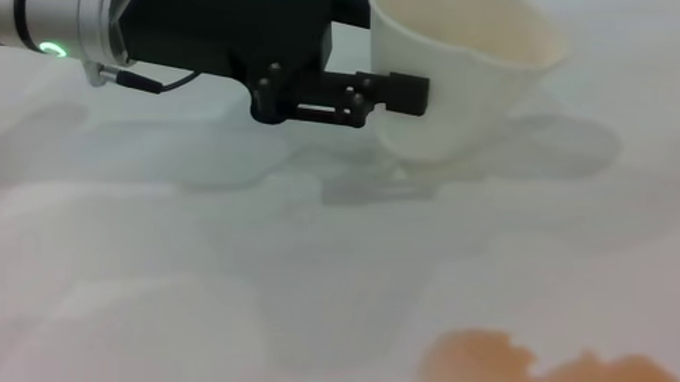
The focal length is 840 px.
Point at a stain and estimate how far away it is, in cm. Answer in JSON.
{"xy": [546, 381], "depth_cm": 31.3}
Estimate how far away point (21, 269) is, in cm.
44.5
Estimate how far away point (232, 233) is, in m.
0.427
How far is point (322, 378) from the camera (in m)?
0.338
